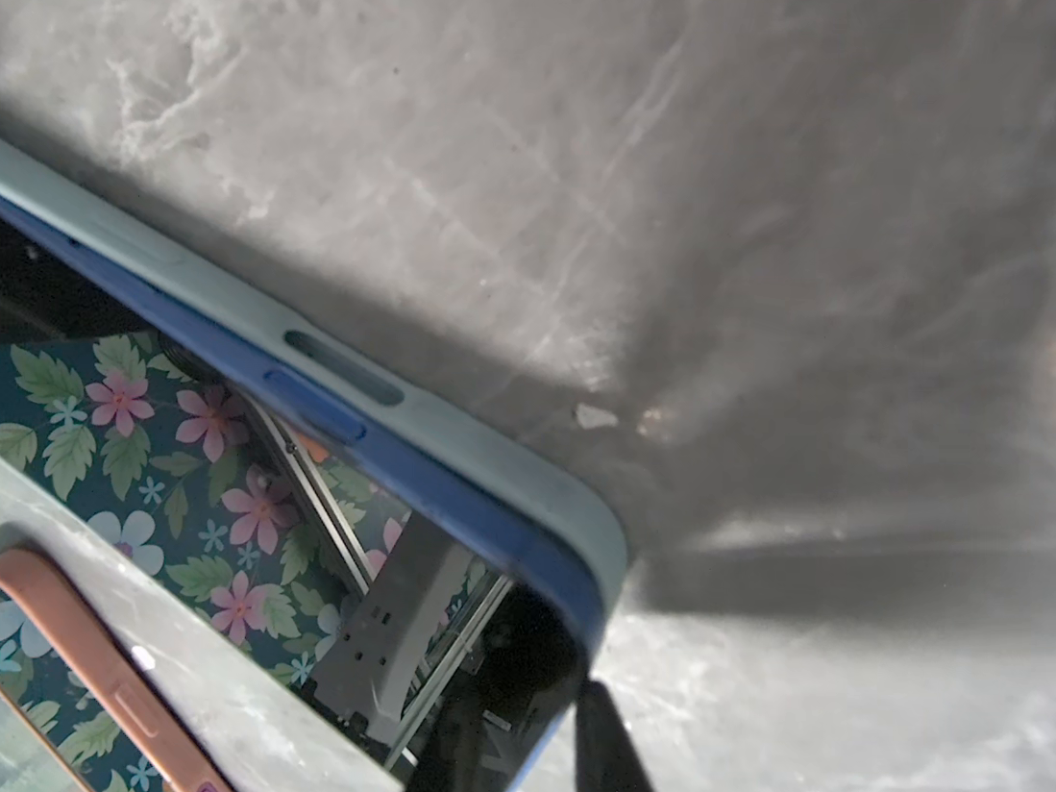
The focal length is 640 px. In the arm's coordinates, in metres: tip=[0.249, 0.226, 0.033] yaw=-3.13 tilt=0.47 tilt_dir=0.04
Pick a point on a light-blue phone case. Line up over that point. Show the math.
Light-blue phone case: pixel (254, 318)
Going straight down, the gripper lands at: (518, 696)
Offset right in the picture ≈ -0.050 m
Offset up in the picture ≈ 0.045 m
Picture right, in the arm's axes = (cos(yaw), sin(yaw)) = (cos(-3.13), sin(-3.13)) = (-1.000, -0.012)
Picture up, in the arm's axes = (-sin(yaw), cos(yaw)) = (0.012, -1.000)
Move = offset right · picture right + offset up · picture up = -0.050 · (-1.000, -0.012) + 0.045 · (0.012, -1.000) = (0.051, -0.044) m
Goal = tip + move = (0.249, 0.226) + (0.051, -0.044) = (0.300, 0.182) m
Distance to move = √(0.051² + (-0.044)²) = 0.067 m
Lined up before moving (within 0.02 m)? 0.067 ≥ 0.02, so no
